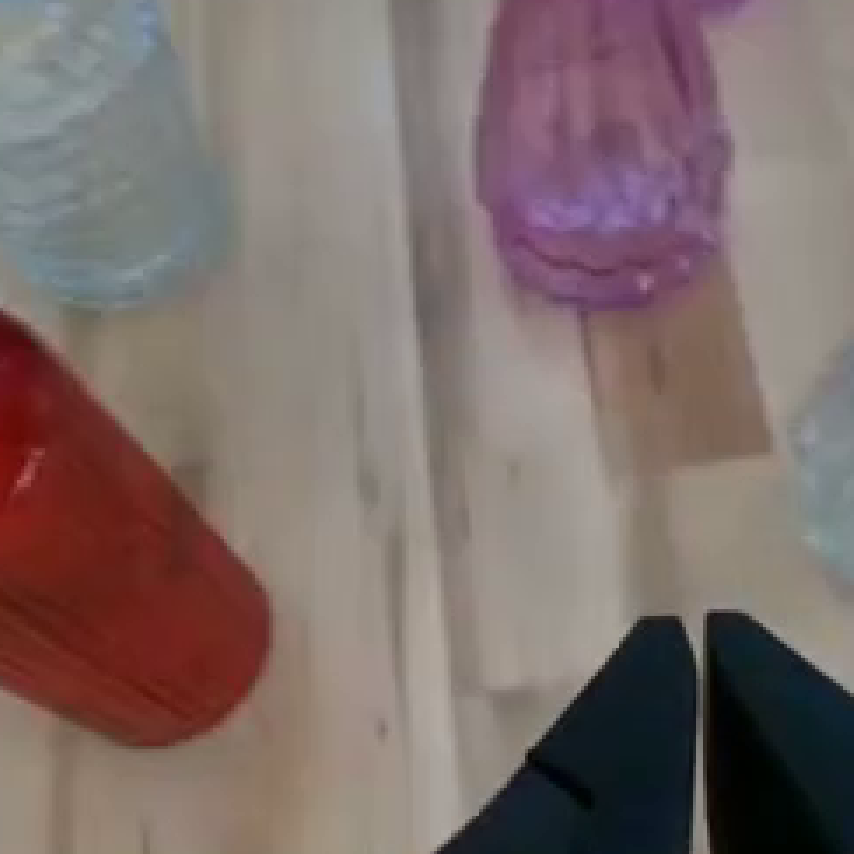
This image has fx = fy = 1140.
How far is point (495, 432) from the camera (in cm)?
29.7
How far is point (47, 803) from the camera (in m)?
0.259
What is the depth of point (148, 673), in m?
0.231
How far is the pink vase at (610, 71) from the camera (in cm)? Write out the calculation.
Actual size ≈ 5.7 cm
Endpoints: (488, 71), (712, 71)
Apparent size = 712 - 488 = 224 px
Distance = focal length · actual size / apparent size = 1140 · 5.7 / 224 = 29.0 cm
